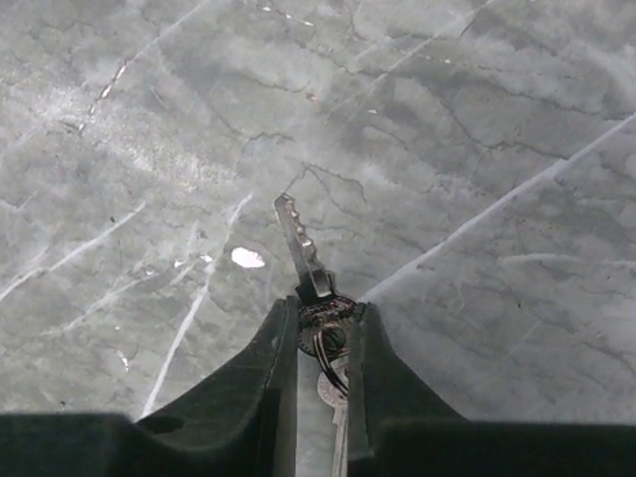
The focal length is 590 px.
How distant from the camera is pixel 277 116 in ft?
0.459

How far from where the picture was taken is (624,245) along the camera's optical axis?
14.0cm

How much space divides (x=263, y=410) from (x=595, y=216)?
0.099m

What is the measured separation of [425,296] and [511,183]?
35mm

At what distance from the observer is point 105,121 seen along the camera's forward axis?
0.474 ft

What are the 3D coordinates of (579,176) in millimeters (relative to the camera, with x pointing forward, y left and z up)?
(137, -62, 15)

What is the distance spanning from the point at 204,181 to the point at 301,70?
0.036m

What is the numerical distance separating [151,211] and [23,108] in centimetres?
3.8

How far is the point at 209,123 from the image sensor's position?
142 mm

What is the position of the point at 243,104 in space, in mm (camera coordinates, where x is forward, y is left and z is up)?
(140, 17, 31)

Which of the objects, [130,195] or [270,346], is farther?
[130,195]

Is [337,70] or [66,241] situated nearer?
[337,70]

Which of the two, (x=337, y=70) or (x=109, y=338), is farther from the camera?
(x=109, y=338)

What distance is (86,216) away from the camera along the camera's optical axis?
6.00 inches

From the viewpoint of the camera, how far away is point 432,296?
0.150 m

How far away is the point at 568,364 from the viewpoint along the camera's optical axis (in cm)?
15.1

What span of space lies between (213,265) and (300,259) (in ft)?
0.074

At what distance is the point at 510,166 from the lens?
13.8 centimetres

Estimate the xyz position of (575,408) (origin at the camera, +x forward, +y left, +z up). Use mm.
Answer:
(155, -69, -46)

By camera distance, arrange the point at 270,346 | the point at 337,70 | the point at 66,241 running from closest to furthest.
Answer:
the point at 270,346 < the point at 337,70 < the point at 66,241

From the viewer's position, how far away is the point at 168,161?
0.479 ft

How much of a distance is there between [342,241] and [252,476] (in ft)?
0.322

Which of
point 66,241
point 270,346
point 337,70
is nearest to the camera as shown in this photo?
point 270,346
